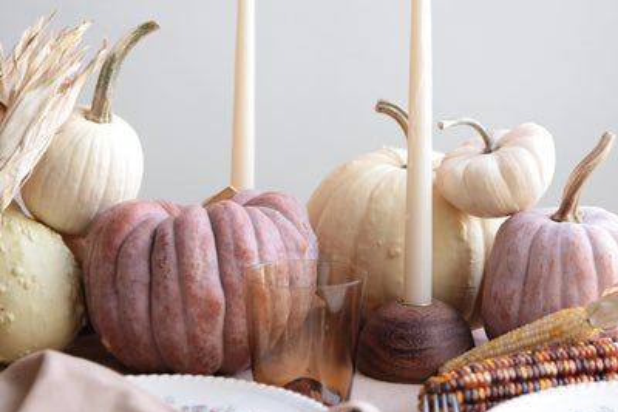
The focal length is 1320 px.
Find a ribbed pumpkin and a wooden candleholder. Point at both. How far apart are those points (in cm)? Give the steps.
Ribbed pumpkin: pixel (184, 278), depth ≈ 103.6 cm
Wooden candleholder: pixel (411, 341), depth ≈ 105.2 cm
Gap across the image ≈ 18.7 cm
Depth gap = 105.2 − 103.6 = 1.6 cm
Distance = √(gap across the image² + depth gap²) = √(18.7² + 1.6²) = 18.8 cm
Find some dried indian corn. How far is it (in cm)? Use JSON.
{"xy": [595, 366], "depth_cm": 99.5}
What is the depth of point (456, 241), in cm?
118.3
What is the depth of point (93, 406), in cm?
85.5
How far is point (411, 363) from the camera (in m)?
1.049
